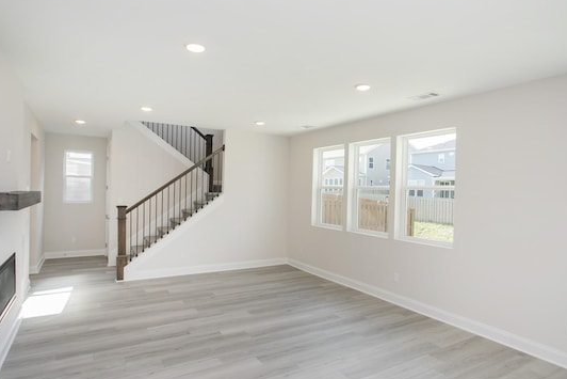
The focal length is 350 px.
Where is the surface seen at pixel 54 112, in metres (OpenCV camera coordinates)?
(-3.48, -1.17, 5.28)

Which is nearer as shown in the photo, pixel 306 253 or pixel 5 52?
pixel 5 52

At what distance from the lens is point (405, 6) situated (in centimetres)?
208

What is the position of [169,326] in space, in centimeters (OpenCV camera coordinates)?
(-126, 151, 386)

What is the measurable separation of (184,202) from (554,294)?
245 inches

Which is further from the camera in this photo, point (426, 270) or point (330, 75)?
point (426, 270)

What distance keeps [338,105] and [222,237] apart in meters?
3.42

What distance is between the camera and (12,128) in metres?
3.29

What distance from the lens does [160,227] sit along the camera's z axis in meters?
7.01

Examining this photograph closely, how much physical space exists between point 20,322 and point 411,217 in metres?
4.85

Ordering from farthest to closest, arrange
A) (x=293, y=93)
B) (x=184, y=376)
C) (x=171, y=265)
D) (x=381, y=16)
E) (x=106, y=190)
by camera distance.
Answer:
(x=106, y=190), (x=171, y=265), (x=293, y=93), (x=184, y=376), (x=381, y=16)

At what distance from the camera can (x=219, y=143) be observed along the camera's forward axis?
352 inches

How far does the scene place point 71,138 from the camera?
7365 mm

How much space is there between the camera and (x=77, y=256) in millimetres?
7393

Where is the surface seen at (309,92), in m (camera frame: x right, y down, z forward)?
(0.30, -1.11, 3.94)

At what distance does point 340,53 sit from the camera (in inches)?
111

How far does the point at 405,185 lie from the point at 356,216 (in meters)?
1.16

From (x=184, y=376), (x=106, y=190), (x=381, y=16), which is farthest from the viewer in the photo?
(x=106, y=190)

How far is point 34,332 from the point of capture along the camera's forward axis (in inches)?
142

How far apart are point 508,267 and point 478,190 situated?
85 centimetres

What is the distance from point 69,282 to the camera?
217 inches

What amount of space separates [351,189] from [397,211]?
1.11 metres

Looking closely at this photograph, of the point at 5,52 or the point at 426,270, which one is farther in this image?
the point at 426,270
